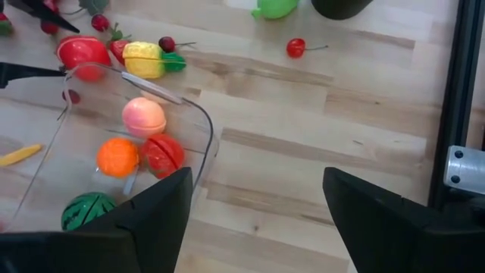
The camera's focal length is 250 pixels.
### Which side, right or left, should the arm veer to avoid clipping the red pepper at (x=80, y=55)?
right

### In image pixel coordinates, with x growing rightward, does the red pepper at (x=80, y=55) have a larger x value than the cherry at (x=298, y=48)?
no

